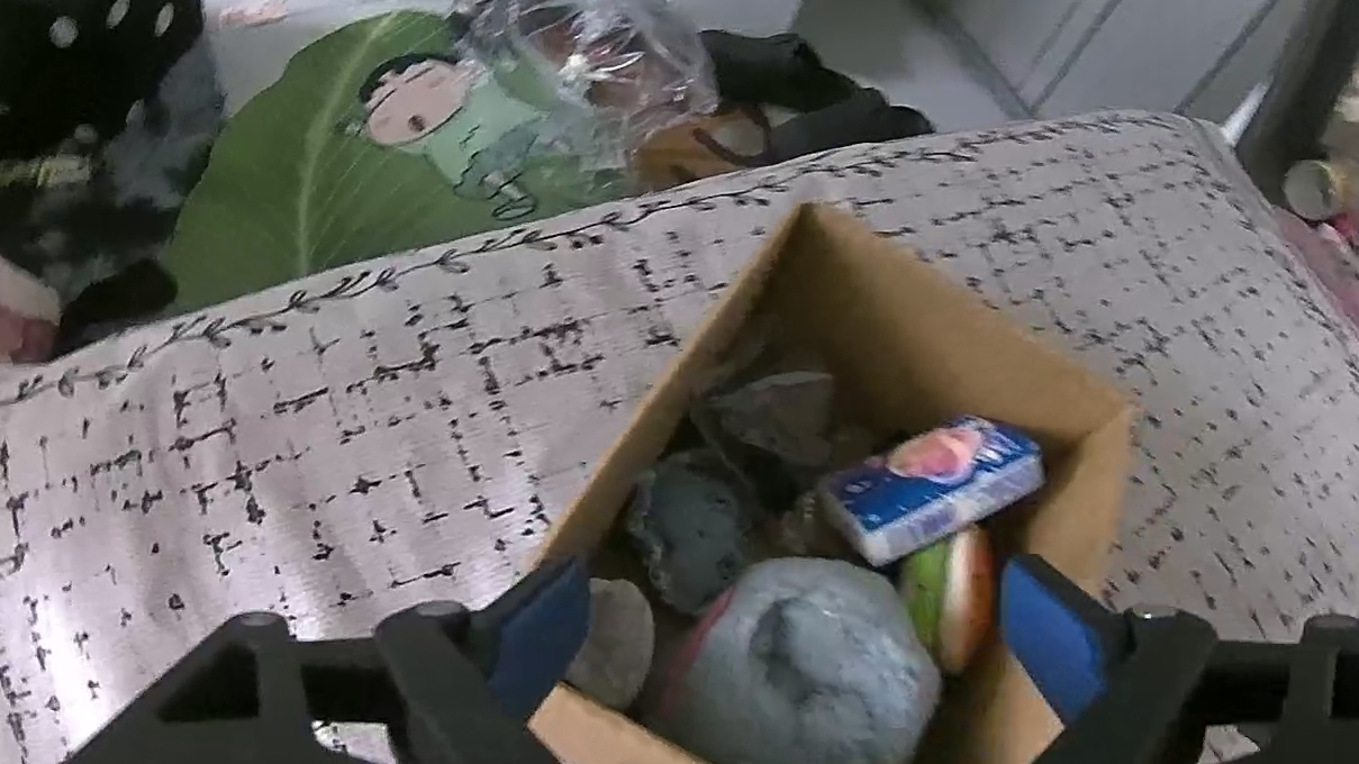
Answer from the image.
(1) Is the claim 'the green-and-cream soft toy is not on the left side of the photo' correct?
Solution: yes
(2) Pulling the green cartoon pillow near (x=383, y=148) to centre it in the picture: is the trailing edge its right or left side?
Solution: left
